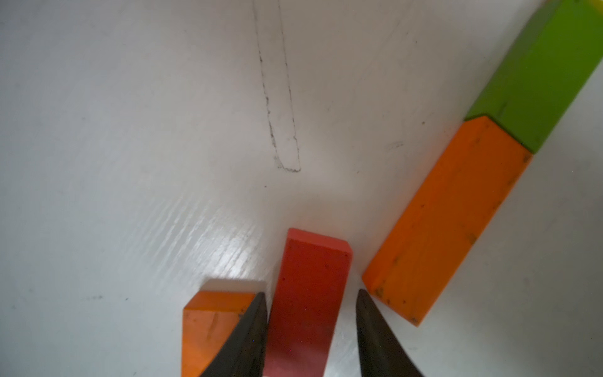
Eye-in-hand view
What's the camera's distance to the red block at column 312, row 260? 86 millimeters
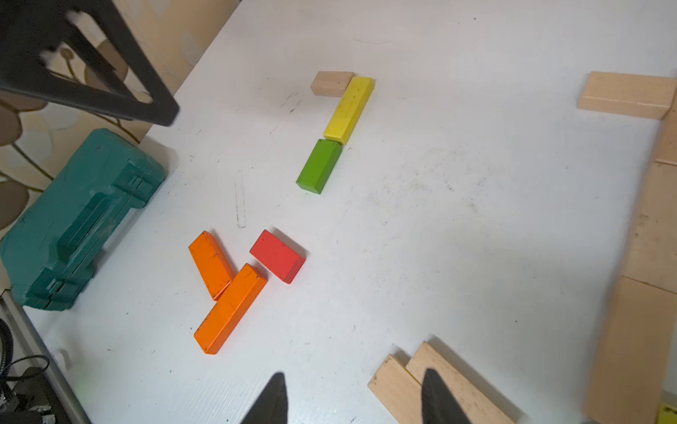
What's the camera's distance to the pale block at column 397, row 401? 212 millimeters
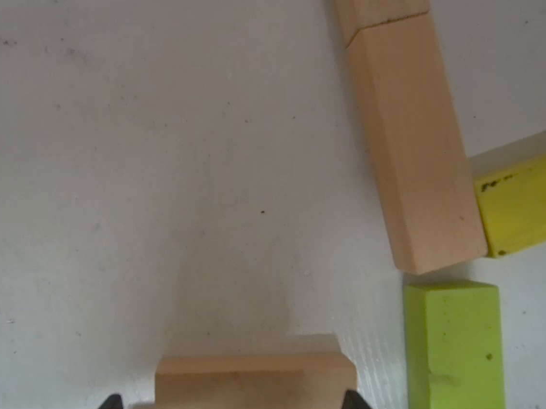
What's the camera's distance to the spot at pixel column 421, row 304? 134 millimeters
